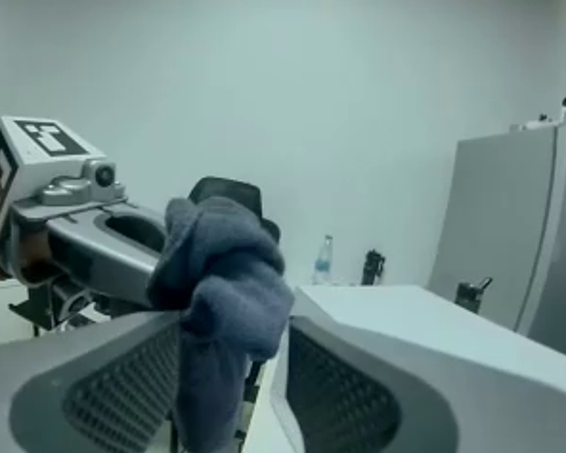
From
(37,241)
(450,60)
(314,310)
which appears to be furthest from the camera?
(450,60)

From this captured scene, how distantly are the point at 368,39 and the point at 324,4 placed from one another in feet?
0.94

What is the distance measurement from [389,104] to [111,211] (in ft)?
4.35

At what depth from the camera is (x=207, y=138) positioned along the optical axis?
133.5 centimetres

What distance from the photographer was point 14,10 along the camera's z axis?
132.2cm

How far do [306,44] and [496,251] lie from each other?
117.3 cm

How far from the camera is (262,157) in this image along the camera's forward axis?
4.342 feet

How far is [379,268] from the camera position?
1.28 meters

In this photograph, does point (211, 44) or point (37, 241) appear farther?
point (211, 44)

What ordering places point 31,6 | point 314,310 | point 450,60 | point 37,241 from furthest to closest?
point 31,6
point 450,60
point 314,310
point 37,241

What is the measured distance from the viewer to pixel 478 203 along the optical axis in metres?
0.99

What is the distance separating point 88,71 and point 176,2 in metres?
0.70

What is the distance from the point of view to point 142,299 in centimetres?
15.0

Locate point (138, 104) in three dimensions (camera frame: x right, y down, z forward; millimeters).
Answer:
(-782, -655, 1344)

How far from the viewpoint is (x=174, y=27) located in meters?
1.26

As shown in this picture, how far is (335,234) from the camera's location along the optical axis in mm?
1340

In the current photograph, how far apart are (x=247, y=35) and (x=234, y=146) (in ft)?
1.92

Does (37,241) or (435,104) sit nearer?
(37,241)

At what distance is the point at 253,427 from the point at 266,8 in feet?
5.36

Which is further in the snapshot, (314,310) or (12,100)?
(12,100)

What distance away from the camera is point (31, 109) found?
4.667 feet

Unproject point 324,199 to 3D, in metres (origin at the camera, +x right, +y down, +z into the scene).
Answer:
(0.189, -0.120, 1.323)

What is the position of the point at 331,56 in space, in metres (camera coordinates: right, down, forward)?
(0.253, -0.793, 1.219)
